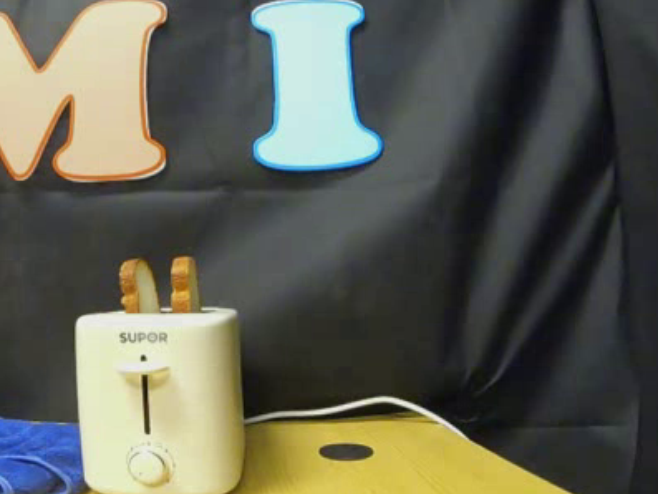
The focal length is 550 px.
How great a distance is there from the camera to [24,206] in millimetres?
659

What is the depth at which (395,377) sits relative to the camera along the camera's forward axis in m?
0.680

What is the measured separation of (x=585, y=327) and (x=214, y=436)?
51.5 cm

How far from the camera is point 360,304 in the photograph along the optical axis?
680 mm

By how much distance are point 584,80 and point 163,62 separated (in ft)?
2.029

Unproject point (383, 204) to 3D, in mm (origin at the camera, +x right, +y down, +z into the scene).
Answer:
(72, -63, 691)

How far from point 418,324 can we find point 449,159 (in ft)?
0.811

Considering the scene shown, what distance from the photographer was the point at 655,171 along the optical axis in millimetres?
598

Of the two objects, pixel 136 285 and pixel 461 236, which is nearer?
pixel 136 285

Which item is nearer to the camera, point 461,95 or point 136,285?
point 136,285

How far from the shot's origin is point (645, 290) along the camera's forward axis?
608mm

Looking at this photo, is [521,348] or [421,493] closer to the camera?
[421,493]

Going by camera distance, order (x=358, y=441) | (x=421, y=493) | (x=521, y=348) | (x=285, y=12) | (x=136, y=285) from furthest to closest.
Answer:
(x=285, y=12) → (x=521, y=348) → (x=358, y=441) → (x=136, y=285) → (x=421, y=493)

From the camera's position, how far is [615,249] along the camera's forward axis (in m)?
0.656

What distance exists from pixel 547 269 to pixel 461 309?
13.3 centimetres

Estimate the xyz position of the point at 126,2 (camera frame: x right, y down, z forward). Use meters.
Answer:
(-0.304, -0.443, 0.712)

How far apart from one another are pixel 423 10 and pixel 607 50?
0.295 metres

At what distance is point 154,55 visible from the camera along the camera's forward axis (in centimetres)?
71.9

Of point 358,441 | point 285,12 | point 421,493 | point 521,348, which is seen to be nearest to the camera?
point 421,493

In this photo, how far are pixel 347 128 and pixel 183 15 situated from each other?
1.086 feet

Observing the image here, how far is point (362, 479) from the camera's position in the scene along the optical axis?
0.447 meters

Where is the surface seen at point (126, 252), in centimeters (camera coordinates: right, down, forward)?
(-27.7, 0.6, 69.3)

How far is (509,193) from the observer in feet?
2.245
